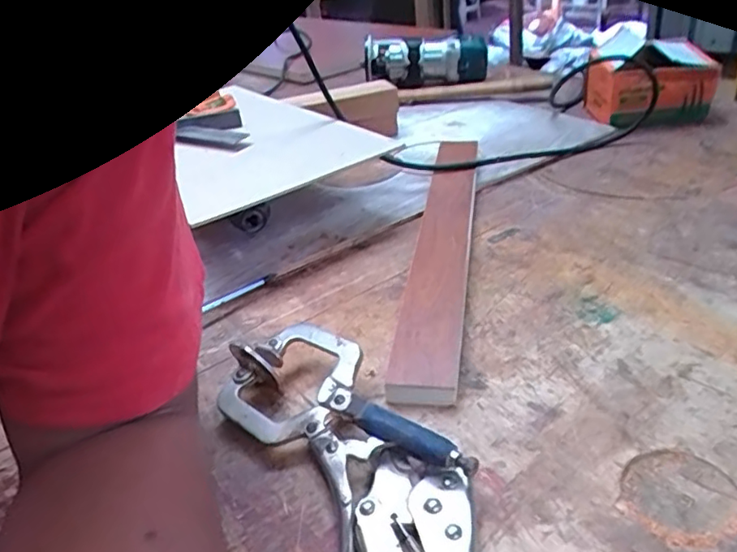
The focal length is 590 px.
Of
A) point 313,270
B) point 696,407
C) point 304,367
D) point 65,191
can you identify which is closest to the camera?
point 65,191

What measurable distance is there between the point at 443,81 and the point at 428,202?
450 millimetres

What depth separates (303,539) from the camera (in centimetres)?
31.8

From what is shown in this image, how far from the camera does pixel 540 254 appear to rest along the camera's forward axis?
52.8 centimetres

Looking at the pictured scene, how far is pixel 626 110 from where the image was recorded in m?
0.732

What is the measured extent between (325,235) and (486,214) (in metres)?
0.165

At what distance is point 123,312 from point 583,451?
0.263 metres

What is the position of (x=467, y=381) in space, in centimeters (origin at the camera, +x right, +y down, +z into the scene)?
(6.8, 7.2, 40.8)

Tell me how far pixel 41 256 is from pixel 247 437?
0.620 ft

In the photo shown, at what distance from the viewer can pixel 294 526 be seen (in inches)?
12.81

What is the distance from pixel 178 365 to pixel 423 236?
28.9 centimetres

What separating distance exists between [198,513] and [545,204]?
0.459 metres

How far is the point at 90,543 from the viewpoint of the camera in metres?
0.238

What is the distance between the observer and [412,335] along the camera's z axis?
16.61 inches

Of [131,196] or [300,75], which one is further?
[300,75]

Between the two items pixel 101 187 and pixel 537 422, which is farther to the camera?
pixel 537 422

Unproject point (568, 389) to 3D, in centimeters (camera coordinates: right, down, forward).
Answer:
(13.1, 7.4, 38.9)

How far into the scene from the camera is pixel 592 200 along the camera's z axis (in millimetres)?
596

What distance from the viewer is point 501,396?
391mm

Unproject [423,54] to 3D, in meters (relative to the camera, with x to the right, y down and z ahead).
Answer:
(0.090, -0.364, 0.976)

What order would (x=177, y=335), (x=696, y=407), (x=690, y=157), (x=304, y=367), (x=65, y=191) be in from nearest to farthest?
(x=65, y=191), (x=177, y=335), (x=696, y=407), (x=304, y=367), (x=690, y=157)

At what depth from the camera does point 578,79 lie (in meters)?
0.882

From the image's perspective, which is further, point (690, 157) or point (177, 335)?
point (690, 157)
